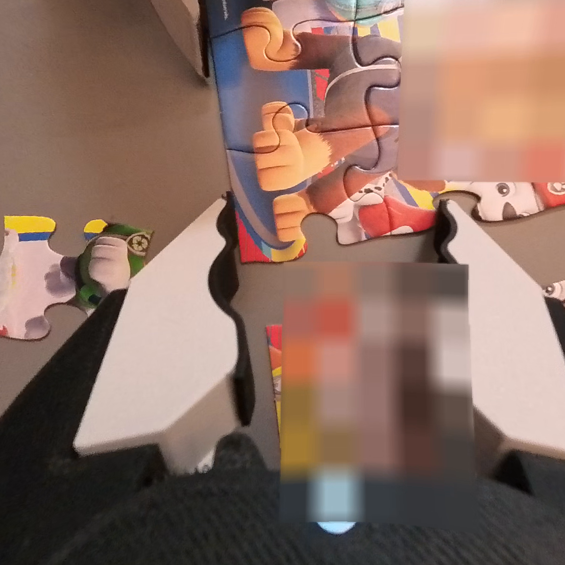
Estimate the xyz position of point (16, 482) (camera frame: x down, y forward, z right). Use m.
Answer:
(0.027, 0.066, -0.036)

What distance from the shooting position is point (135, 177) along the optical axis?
160 millimetres

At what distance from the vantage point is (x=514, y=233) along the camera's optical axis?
0.140 m

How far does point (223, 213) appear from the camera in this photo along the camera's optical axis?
0.392ft

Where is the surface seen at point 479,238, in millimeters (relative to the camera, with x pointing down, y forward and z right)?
(-13, 100, 54)

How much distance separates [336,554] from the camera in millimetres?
50

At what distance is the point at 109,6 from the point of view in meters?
0.158

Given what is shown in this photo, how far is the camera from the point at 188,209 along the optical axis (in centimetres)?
15.8

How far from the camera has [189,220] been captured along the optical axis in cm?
15.8

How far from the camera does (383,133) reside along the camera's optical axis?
14.5 cm

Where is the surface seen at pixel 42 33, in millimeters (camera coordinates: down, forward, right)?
(-103, 162, -94)

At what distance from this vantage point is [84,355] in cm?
8.3
